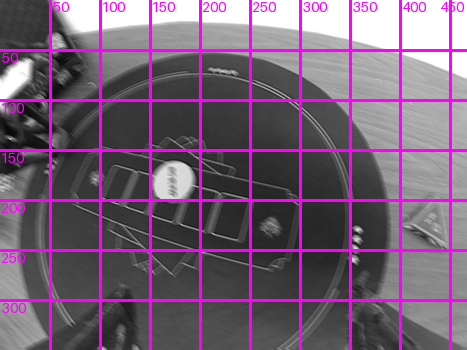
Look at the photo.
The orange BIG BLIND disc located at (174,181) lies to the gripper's left.
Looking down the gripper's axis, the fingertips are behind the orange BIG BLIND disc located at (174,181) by 18 centimetres.
